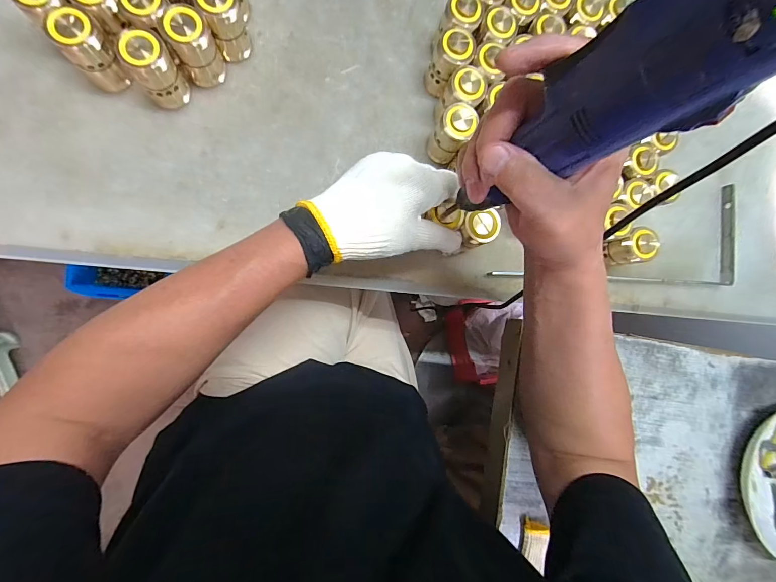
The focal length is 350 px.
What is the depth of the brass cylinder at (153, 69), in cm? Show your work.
Edge pixels: (124, 30), (182, 107)
Real size ~ 8.9 cm
Size in pixels = sqrt((182 - 124)**2 + (107 - 30)**2) = 96 px
Distance = focal length * real size / size in pixels = 350 * 8.9 / 96 = 32.4 cm
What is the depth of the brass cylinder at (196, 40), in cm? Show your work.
Edge pixels: (169, 5), (220, 83)
Real size ~ 8.9 cm
Size in pixels = sqrt((220 - 169)**2 + (83 - 5)**2) = 93 px
Distance = focal length * real size / size in pixels = 350 * 8.9 / 93 = 33.5 cm
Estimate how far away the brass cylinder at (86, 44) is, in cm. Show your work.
Edge pixels: (53, 9), (125, 90)
Real size ~ 9.7 cm
Size in pixels = sqrt((125 - 53)**2 + (90 - 9)**2) = 108 px
Distance = focal length * real size / size in pixels = 350 * 9.7 / 108 = 31.4 cm
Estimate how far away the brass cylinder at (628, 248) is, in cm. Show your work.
Edge pixels: (604, 252), (659, 241)
Real size ~ 6.5 cm
Size in pixels = sqrt((659 - 604)**2 + (252 - 241)**2) = 56 px
Distance = focal length * real size / size in pixels = 350 * 6.5 / 56 = 40.6 cm
